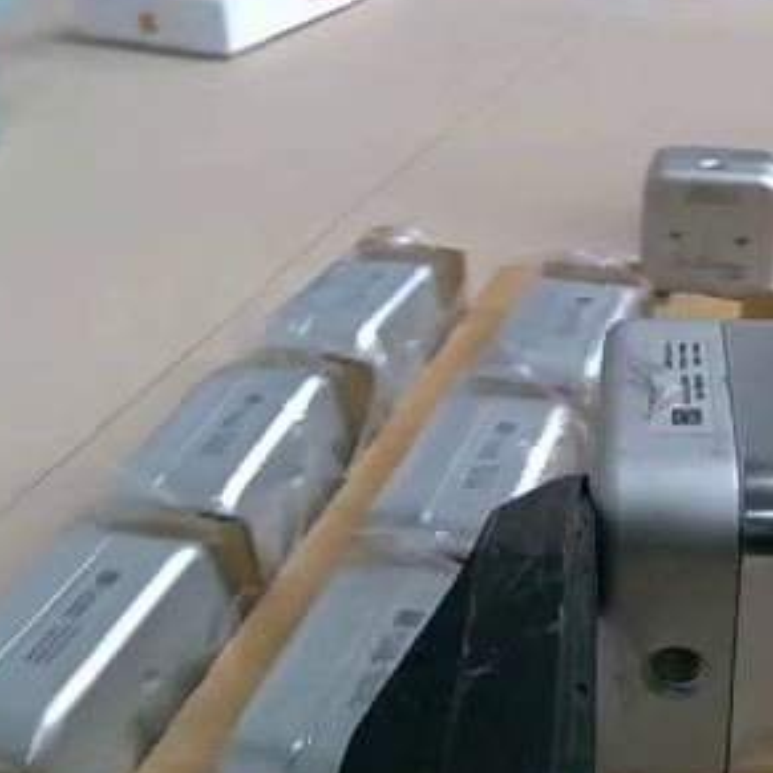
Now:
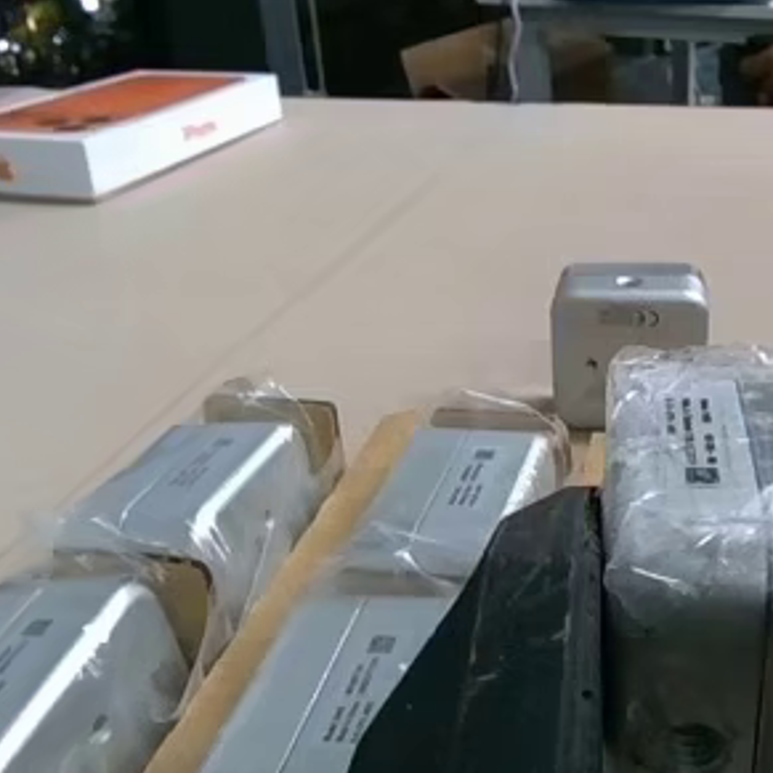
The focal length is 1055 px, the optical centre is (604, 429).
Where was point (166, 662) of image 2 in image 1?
[339, 436]
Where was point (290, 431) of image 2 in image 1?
[428, 272]
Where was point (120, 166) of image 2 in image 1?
[255, 23]
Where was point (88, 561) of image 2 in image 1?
[284, 357]
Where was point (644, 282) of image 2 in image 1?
[727, 166]
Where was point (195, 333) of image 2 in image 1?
[328, 185]
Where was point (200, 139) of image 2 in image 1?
[326, 0]
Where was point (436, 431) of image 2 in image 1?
[546, 280]
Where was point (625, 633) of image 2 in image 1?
on the gripper
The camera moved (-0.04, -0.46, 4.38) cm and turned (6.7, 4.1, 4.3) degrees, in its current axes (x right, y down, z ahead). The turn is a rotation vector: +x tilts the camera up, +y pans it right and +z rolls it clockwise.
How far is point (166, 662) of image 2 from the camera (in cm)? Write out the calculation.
In image 1: (339, 436)
Lens distortion: small
With the camera's turn undone = (339, 436) rotated by (-6.7, -4.1, -4.3) degrees = (260, 585)
Shift in x = 260 - 166 = 94 px
Pixels from centre = 260 - 604 = -344 px
Depth = (focal length * move right - pixels from centre * move ahead) / shift = (1055 * (-0.04) - (-344) * 4.38) / 94 = (-42.2 - (-1506.72)) / 94 = 1464.52 / 94 = 15.6 cm
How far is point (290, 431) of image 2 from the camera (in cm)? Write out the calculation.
In image 1: (428, 272)
Lens distortion: small
With the camera's turn undone = (428, 272) rotated by (-6.7, -4.1, -4.3) degrees = (345, 412)
Shift in x = 345 - 290 = 55 px
Pixels from centre = 345 - 604 = -259 px
Depth = (focal length * move right - pixels from centre * move ahead) / shift = (1055 * (-0.04) - (-259) * 4.38) / 55 = (-42.2 - (-1134.42)) / 55 = 1092.22 / 55 = 19.9 cm
